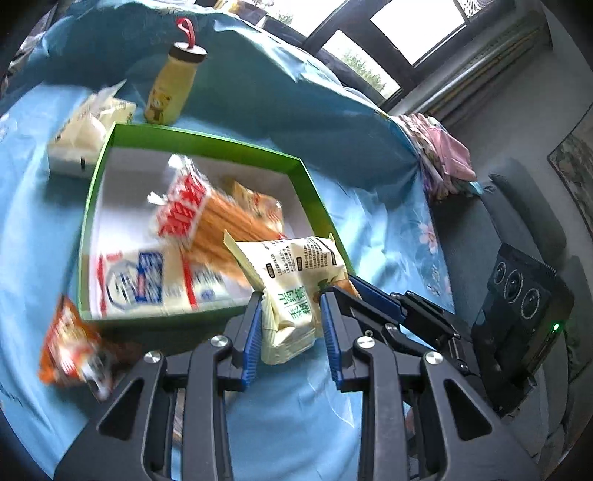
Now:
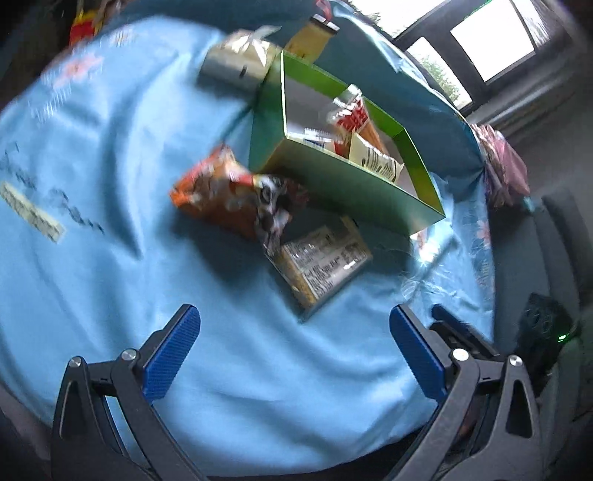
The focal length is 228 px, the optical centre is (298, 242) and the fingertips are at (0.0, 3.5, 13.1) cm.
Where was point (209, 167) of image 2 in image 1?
[52, 346]
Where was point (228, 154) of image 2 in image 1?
[63, 322]
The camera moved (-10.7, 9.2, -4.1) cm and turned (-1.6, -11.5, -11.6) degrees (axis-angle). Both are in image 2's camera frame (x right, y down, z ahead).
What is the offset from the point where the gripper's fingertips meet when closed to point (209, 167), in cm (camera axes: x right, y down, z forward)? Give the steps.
In image 1: (52, 346)
Lens distortion: too large to triangulate
Depth ≈ 15.4 cm
Right of the camera ≈ -6.6 cm
Down from the camera ≈ -5.6 cm
Offset = (right, down, depth) - fingertips = (-6.6, -5.6, 15.4) - (0.0, 3.5, 13.1) = (-6.6, -9.1, 2.3) cm
Between the fingers? no
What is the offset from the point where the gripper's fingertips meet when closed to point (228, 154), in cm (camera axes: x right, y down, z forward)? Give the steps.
In image 1: (63, 322)
Lens distortion: too large to triangulate
Depth ≈ 17.1 cm
Right of the camera ≈ -5.7 cm
Down from the camera ≈ -7.2 cm
Offset = (right, down, depth) - fingertips = (-5.7, -7.2, 17.1) - (0.0, 3.5, 13.1) = (-5.7, -10.7, 4.0) cm
Between the fingers? no
